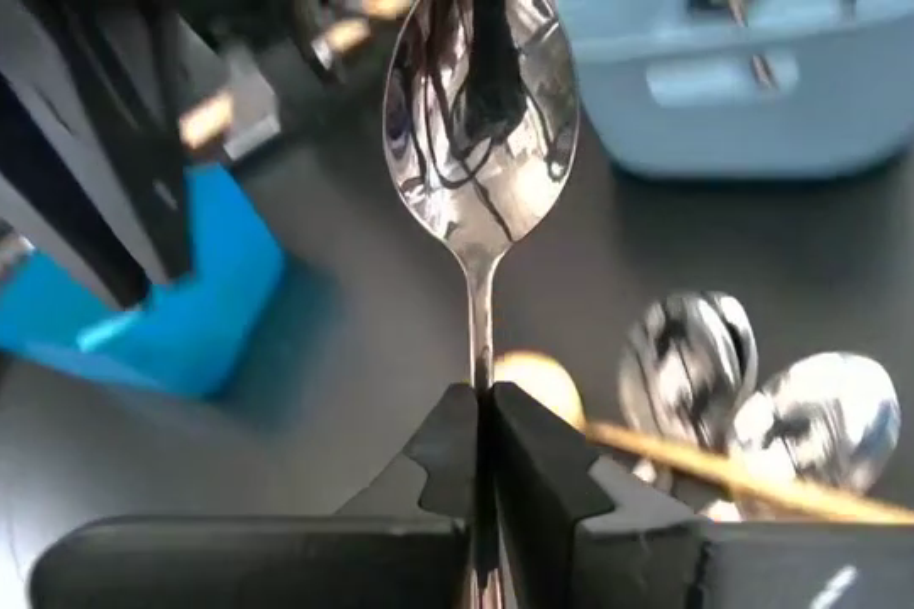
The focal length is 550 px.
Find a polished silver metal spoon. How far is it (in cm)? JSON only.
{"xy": [688, 362], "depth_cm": 17.4}
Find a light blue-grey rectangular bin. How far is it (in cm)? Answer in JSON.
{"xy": [688, 120], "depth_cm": 21.3}
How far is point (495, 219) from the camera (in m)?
0.107
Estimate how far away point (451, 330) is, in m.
0.258
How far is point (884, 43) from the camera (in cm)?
16.5
